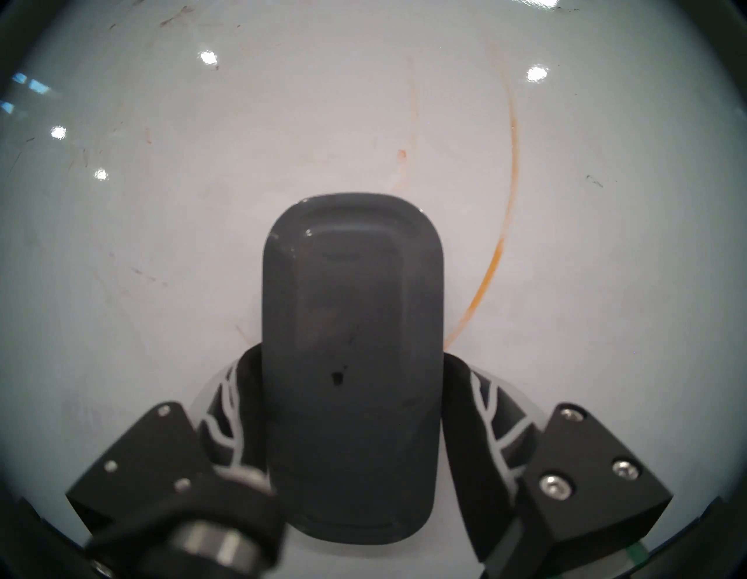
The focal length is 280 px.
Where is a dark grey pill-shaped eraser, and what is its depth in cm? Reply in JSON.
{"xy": [351, 262], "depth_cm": 8.8}
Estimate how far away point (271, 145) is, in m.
0.107
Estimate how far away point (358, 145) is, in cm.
10.7
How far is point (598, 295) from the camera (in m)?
0.107
